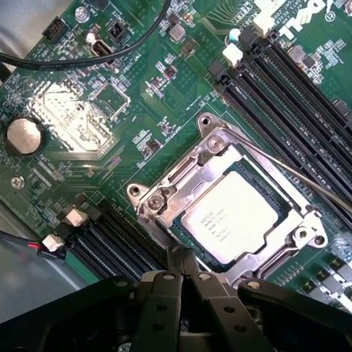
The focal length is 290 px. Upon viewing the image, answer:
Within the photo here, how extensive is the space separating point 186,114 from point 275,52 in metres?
0.055

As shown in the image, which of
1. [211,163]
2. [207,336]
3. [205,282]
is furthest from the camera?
[211,163]

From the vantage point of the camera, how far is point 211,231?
0.159 meters

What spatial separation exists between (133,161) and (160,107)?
0.110 ft

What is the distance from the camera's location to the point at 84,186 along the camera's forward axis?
0.541ft

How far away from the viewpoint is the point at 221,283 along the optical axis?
10.7 centimetres

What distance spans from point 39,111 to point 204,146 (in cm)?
9.5

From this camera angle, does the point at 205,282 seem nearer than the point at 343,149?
Yes

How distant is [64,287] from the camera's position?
16.4cm

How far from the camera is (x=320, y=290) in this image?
16.7 centimetres

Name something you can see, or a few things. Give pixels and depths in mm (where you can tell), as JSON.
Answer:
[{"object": "cpu", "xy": [231, 218], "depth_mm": 159}, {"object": "socket", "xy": [228, 202], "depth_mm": 157}, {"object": "cable", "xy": [69, 64]}]

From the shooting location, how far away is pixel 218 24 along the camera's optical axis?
0.500ft

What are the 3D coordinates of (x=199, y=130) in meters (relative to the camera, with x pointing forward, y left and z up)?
(0.160, -0.012, 0.025)

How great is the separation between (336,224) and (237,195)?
0.199 feet

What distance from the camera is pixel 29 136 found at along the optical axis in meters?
0.156

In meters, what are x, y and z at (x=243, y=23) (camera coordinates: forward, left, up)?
(0.153, -0.035, 0.079)

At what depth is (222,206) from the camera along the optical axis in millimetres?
158
